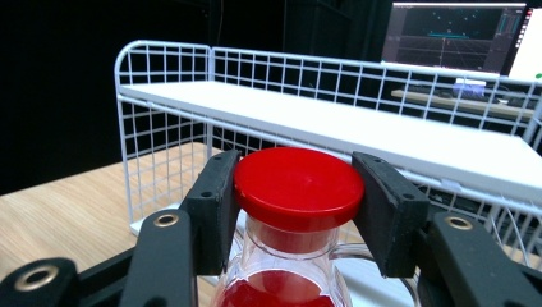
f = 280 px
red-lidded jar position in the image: (298, 192)
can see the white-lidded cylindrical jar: 0.
